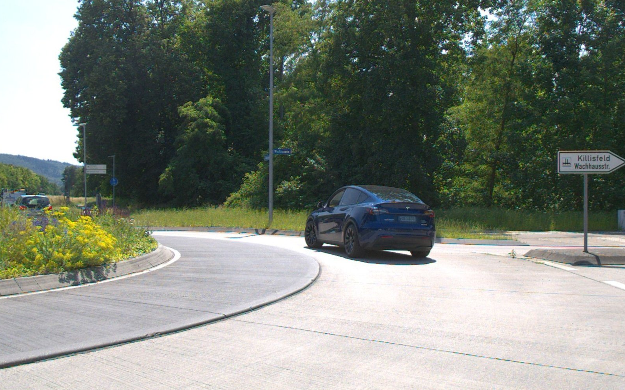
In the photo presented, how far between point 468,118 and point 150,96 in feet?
93.4

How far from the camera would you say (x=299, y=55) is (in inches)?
1796

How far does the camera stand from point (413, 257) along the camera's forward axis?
47.4ft

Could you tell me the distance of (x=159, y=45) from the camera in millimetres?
53553

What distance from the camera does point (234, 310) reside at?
7443mm

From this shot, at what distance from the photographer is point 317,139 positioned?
39557 mm

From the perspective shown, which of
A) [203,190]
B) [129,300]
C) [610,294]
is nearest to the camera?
[129,300]

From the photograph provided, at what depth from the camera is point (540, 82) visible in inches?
1247

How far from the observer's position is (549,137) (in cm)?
3315

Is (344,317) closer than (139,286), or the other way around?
(344,317)

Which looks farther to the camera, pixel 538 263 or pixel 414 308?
pixel 538 263

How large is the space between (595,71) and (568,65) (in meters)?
1.74

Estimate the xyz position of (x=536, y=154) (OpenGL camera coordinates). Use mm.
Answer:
(14167, 2456, -39911)

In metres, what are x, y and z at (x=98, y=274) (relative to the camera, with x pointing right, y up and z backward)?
(-3.26, -1.16, -9.69)

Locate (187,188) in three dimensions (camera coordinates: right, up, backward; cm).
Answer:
(-938, 47, -4757)

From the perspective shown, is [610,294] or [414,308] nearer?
[414,308]

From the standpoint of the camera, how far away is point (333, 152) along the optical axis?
3766cm

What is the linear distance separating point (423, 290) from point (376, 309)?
67.8 inches

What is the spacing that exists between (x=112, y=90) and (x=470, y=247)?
127 feet

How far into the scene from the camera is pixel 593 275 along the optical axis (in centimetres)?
1182

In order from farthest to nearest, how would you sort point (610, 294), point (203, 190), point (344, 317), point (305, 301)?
point (203, 190)
point (610, 294)
point (305, 301)
point (344, 317)

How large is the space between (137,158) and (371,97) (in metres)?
27.4

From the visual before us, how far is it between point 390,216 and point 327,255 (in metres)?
1.98
